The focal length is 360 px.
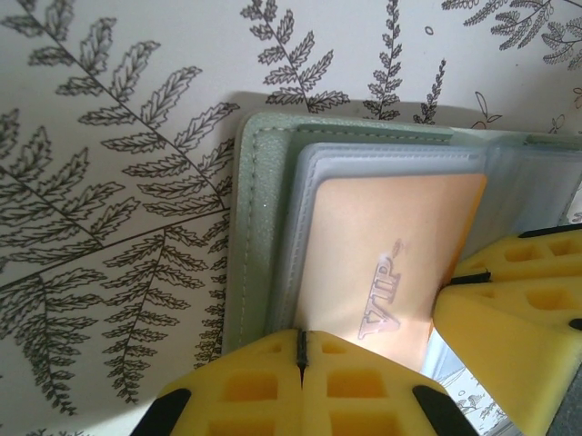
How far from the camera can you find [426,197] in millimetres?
92

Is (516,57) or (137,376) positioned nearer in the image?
(137,376)

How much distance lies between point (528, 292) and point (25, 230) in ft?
0.387

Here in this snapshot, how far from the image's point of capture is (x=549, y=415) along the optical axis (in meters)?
0.088

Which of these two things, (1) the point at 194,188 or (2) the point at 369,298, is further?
(2) the point at 369,298

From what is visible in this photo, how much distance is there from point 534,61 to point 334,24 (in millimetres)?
81

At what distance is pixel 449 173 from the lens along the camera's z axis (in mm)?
93

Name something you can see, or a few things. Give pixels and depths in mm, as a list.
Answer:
- grey-green cover (259, 209): 78 mm
- tan-orange credit card (382, 236): 90 mm

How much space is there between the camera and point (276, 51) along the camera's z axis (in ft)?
0.232

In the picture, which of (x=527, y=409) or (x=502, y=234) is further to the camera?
(x=502, y=234)

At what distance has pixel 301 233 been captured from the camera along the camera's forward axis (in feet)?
0.257

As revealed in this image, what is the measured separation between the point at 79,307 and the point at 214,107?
48 mm

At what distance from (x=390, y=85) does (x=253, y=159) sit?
0.042 m

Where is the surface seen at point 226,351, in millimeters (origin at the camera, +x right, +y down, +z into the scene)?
(-18, 35, 92)

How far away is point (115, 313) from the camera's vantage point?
0.074 metres

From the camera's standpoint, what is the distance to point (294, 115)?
0.244ft

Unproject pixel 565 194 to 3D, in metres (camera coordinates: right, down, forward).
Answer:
(0.112, -0.010, 0.145)

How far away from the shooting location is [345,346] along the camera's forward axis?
80 millimetres
